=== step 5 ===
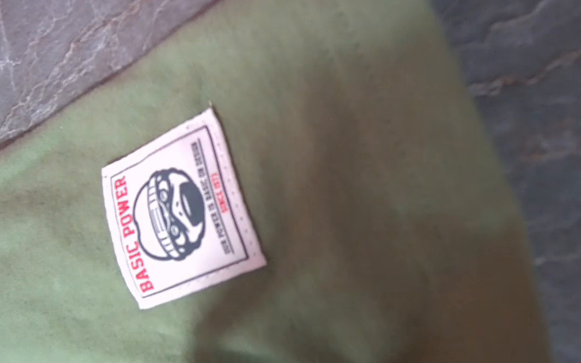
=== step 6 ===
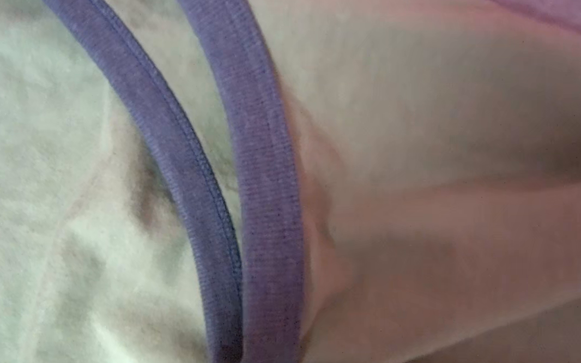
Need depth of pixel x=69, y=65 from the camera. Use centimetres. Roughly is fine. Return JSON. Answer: {"estimate_cm": 12}
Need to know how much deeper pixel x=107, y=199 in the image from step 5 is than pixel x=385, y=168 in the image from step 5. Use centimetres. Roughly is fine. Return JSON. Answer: {"estimate_cm": 2}
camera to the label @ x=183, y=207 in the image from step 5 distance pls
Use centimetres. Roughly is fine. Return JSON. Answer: {"estimate_cm": 11}
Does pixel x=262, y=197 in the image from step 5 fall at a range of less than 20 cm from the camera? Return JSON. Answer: {"estimate": true}
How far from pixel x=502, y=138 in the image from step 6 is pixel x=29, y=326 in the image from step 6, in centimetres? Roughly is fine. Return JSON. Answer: {"estimate_cm": 18}
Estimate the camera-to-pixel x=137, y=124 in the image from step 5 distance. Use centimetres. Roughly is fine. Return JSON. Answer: {"estimate_cm": 11}
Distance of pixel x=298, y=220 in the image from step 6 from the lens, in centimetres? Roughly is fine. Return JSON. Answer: {"estimate_cm": 13}
